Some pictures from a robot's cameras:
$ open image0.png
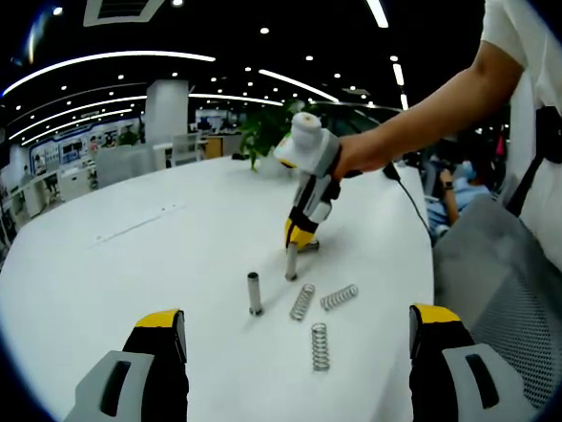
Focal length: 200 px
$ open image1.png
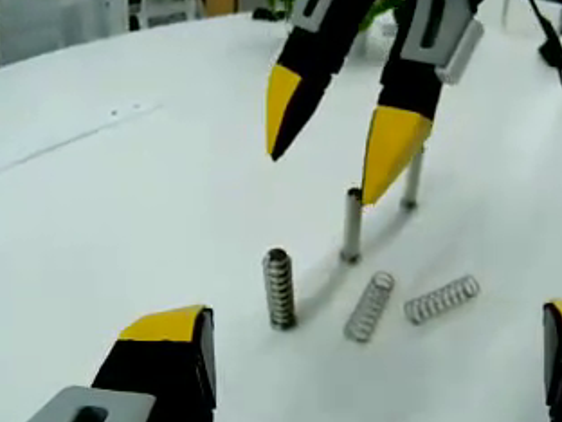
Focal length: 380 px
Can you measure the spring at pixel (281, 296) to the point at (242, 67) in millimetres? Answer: Just about 545 millimetres.
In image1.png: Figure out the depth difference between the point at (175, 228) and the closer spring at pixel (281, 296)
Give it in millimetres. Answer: Looks like 99 millimetres.
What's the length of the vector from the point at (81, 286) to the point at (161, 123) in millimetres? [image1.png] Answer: I'd say 272 millimetres.
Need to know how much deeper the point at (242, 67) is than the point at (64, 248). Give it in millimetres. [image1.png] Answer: Around 375 millimetres, I think.
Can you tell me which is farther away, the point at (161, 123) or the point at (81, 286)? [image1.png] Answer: The point at (161, 123), I'd say.
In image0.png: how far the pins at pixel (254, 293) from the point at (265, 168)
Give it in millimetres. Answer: Somewhere around 645 millimetres.
